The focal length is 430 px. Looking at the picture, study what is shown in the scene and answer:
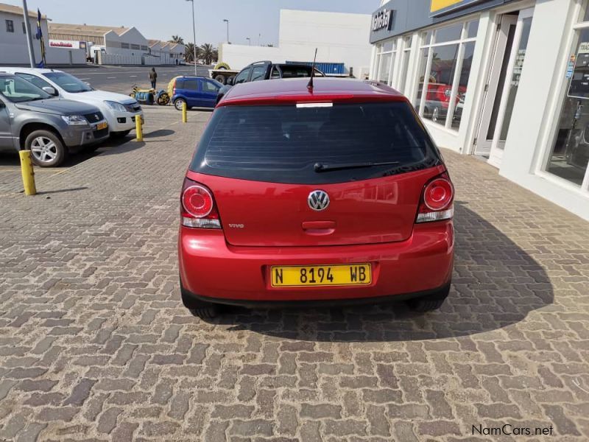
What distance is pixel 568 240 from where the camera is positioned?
195 inches

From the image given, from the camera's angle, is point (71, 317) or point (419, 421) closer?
point (419, 421)

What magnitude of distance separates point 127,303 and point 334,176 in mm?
2096

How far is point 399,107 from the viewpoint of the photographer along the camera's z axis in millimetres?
2924

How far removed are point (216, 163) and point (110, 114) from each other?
9.76 meters

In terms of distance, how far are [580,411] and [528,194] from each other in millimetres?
5048

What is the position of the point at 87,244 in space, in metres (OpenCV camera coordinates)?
(-2.29, 0.26, 4.75)

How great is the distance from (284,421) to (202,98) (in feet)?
66.3

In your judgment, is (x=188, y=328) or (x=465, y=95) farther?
(x=465, y=95)

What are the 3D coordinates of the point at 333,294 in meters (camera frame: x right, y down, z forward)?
(0.25, 0.47, 2.74)

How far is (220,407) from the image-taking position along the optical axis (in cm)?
245

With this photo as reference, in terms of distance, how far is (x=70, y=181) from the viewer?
24.5 feet

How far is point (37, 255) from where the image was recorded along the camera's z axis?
4.47 metres

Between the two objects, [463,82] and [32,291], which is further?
[463,82]

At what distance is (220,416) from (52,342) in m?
1.46

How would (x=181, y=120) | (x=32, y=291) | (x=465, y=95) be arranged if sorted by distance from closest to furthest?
(x=32, y=291) < (x=465, y=95) < (x=181, y=120)

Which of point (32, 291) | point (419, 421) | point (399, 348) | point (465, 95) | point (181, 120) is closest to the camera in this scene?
point (419, 421)

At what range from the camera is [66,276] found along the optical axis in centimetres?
401

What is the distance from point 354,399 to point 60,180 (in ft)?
22.9

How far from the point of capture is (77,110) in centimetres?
906

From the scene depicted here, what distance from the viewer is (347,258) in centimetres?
267

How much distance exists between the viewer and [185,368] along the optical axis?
277 cm

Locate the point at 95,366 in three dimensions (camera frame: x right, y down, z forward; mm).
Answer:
(-1292, 944, 2785)
